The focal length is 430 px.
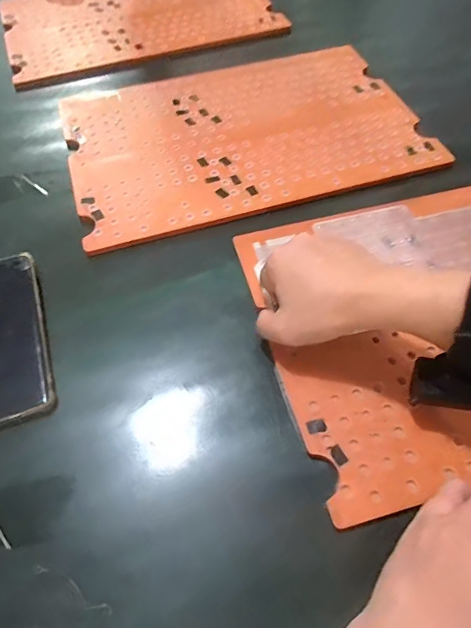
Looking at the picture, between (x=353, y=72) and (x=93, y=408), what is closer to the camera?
(x=93, y=408)

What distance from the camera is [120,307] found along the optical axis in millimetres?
410

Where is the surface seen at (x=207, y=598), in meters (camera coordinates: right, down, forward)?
(-0.019, 0.194, 0.295)

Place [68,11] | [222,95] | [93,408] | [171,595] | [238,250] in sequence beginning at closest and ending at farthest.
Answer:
[171,595] < [93,408] < [238,250] < [222,95] < [68,11]

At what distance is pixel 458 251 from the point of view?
42.4 cm

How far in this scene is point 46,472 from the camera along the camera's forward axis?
328 millimetres

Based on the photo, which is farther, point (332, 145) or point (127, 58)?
point (127, 58)

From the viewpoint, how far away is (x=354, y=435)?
0.333 m

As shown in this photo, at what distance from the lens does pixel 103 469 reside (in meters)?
0.329

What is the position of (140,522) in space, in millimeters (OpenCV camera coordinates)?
(-68, 150, 308)

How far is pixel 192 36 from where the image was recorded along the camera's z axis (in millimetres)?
649

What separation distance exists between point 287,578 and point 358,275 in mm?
235

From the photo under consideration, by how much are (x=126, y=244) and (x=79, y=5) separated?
538mm

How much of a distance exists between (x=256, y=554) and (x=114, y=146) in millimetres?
459

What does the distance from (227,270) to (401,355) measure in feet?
0.586

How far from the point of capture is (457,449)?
328 mm

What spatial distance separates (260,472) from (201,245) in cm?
22.5

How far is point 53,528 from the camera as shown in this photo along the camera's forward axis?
0.309 metres

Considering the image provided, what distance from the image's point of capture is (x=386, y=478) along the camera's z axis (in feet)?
1.044

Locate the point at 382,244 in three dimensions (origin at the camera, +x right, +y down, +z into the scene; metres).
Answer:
(0.149, -0.071, 0.432)

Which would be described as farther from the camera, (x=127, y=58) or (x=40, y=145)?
(x=127, y=58)

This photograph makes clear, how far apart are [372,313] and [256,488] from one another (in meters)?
0.175

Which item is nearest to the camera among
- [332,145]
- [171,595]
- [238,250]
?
[171,595]
